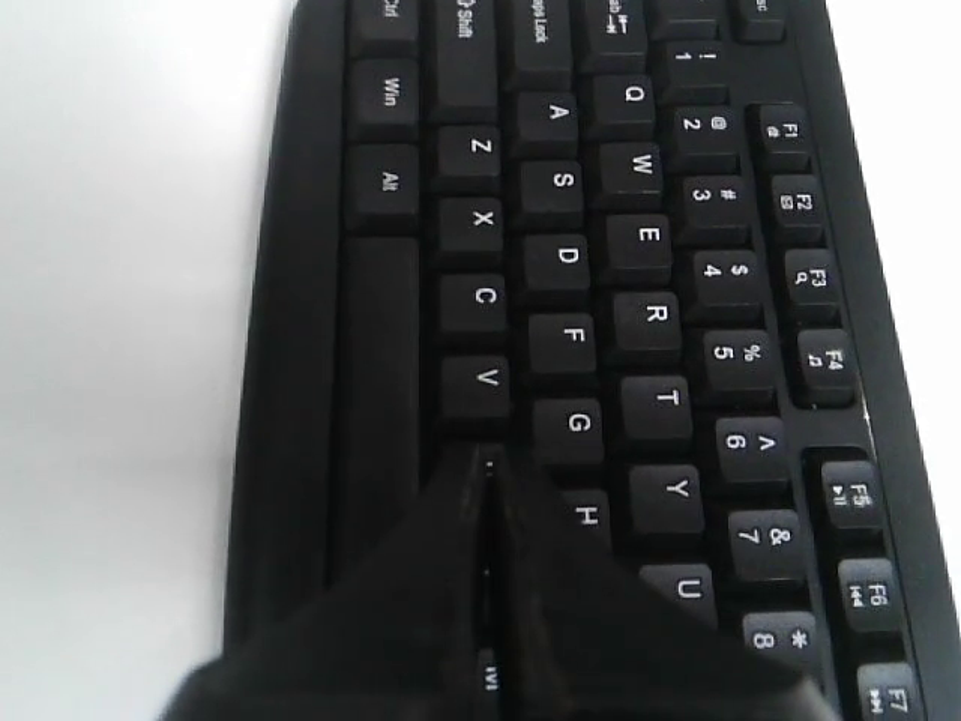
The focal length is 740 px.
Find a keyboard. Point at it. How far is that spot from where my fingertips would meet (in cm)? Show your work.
Where the fingertips would meet: at (489, 537), depth ≈ 12.0 cm
Keyboard: at (568, 232), depth ≈ 17.0 cm
Forward = object depth − fingertip depth = 17.0 − 12.0 = 5.0 cm
Right of the fingertips ≈ 1.9 cm
Down from the fingertips ≈ -5.6 cm
Total distance = √(forward² + right² + down²) = √(5.0² + 1.9² + (-5.6)²) = 7.7 cm
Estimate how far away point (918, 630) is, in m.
0.146
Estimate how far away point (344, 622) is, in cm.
6.5
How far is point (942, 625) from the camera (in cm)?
14.7
